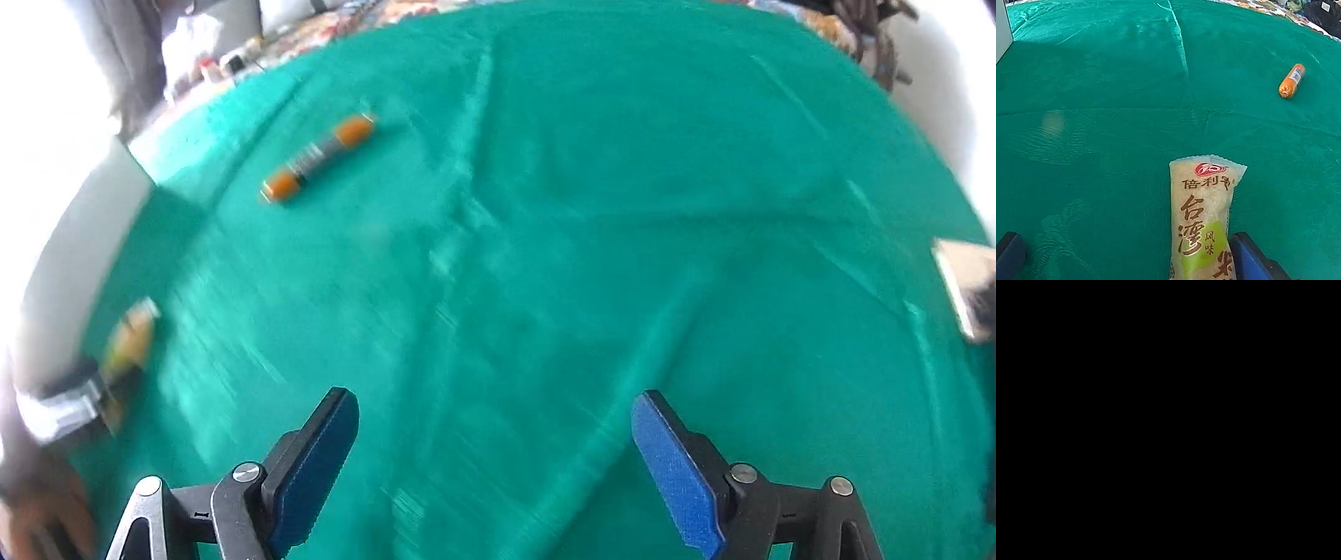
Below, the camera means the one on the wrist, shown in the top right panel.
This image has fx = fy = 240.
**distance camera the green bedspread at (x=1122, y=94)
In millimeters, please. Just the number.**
179

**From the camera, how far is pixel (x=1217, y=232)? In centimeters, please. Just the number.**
9.5

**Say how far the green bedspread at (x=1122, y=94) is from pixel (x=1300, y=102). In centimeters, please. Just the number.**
17.7

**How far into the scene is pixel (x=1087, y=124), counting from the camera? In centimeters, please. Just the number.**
15.3

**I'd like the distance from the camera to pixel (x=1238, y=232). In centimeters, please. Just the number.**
10.7

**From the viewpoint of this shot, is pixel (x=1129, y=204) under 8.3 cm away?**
No.

